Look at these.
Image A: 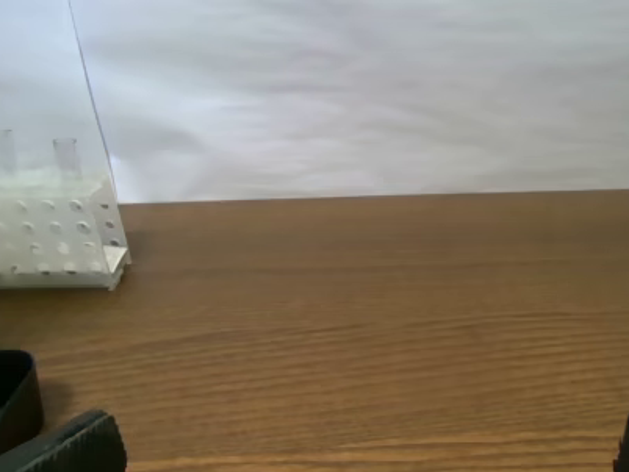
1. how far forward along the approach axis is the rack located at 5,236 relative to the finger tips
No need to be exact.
about 11 inches
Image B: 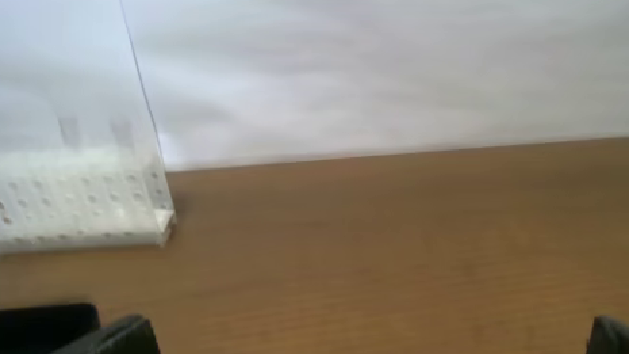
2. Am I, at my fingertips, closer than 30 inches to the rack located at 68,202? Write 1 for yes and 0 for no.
1
